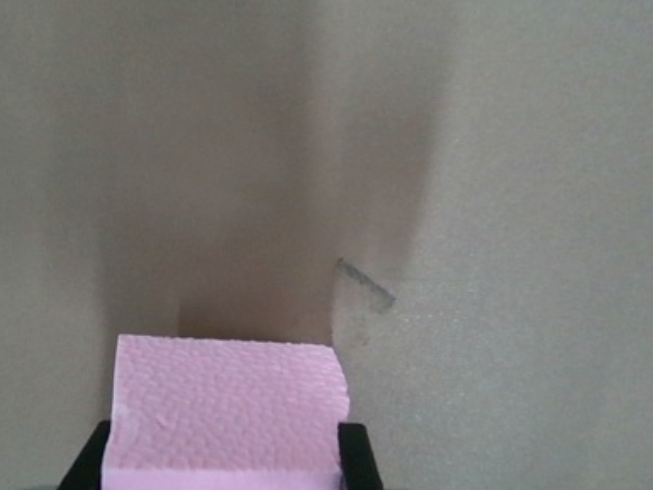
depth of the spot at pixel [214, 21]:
16.4 cm
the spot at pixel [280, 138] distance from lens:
17.3 cm
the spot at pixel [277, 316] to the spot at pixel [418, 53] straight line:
8.0 cm
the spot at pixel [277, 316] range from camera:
18.7 cm
